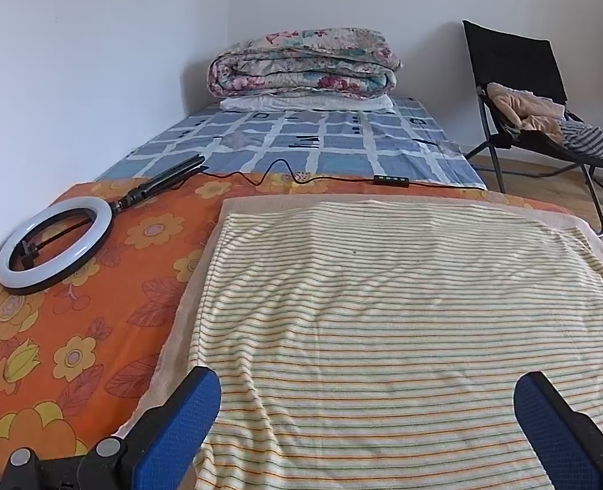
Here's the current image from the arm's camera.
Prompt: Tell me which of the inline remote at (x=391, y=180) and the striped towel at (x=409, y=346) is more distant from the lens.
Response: the inline remote

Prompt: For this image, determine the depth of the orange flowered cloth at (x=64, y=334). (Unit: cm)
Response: 35.8 cm

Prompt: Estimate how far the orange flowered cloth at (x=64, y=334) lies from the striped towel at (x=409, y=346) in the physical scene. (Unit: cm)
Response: 39.4 cm

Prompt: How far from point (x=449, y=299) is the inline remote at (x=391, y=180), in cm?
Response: 33.1 cm

